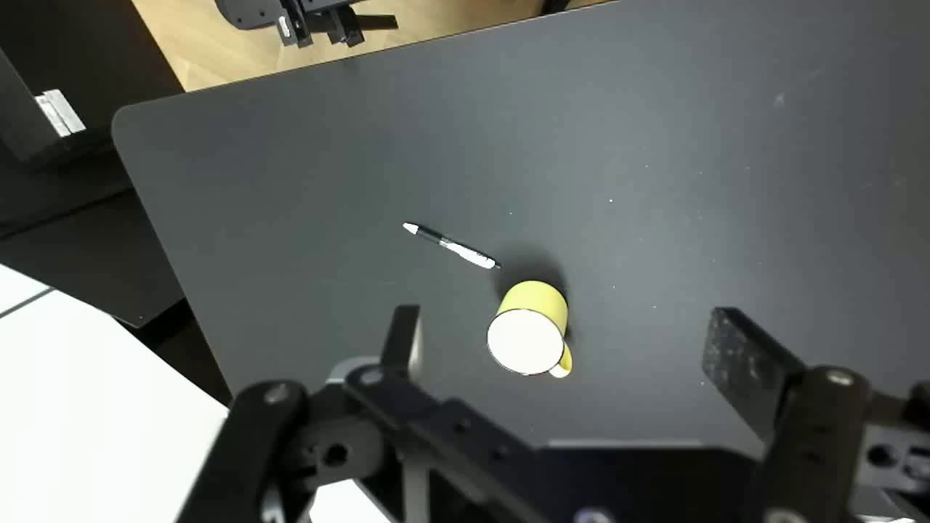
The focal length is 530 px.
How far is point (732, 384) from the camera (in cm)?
14.6
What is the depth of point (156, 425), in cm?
127.7
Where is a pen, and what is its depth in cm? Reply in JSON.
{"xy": [482, 260], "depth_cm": 70.5}
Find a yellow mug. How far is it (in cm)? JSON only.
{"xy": [527, 346], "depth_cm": 64.5}
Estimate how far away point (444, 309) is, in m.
0.764
